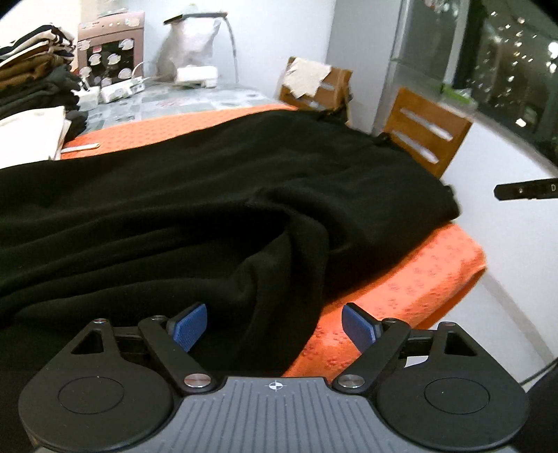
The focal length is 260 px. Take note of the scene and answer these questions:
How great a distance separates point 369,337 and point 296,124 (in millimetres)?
400

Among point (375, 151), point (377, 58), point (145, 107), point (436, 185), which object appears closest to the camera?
point (436, 185)

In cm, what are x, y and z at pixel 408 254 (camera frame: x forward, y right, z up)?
(27.3, 15.3, -1.5)

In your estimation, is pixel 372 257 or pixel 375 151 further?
pixel 375 151

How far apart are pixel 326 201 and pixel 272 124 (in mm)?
248

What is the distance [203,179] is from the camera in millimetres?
296

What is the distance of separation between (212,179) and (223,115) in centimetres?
34.6

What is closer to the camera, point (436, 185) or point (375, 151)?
point (436, 185)

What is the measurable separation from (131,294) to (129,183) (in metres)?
0.190

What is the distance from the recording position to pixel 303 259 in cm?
19.1

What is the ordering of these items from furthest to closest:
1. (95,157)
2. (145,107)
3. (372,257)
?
(145,107) > (95,157) > (372,257)

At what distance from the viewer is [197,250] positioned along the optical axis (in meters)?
0.211

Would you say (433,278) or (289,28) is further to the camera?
(289,28)

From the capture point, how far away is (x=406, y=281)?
247 mm

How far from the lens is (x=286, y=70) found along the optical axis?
1.206 metres

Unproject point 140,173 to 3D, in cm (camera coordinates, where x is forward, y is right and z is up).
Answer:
(30.4, -17.7, 9.0)

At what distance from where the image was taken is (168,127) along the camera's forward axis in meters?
0.476

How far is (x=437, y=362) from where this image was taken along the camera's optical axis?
6.0cm

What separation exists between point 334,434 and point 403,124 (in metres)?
1.237

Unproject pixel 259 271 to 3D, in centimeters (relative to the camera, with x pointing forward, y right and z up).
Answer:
(17.8, -1.0, -2.0)

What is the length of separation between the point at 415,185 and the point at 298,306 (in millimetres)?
264

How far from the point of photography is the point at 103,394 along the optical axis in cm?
4.7

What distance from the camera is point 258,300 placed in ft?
0.556
